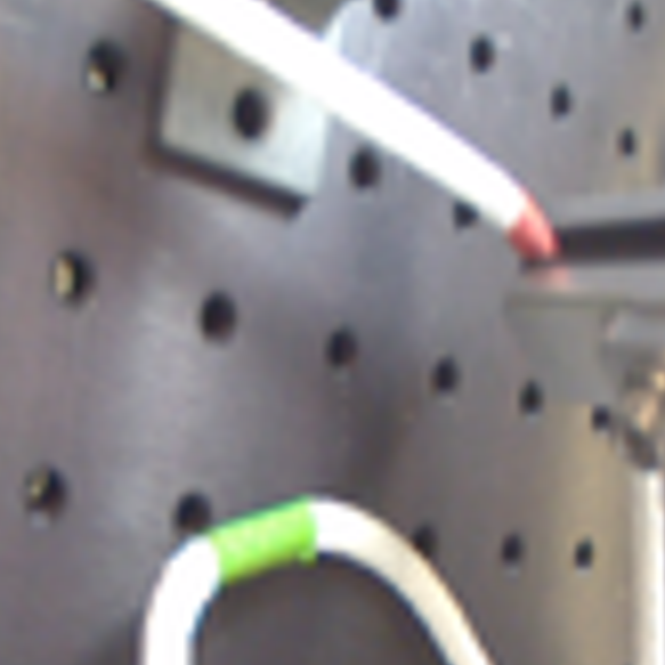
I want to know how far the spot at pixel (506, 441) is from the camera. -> About 173 mm.
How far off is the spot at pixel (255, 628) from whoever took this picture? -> It's 142 mm away.
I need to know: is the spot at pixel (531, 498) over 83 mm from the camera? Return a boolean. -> True
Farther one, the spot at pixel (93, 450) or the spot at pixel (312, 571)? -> Probably the spot at pixel (312, 571).
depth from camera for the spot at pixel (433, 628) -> Its depth is about 160 mm.
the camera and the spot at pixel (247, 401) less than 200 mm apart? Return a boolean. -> True
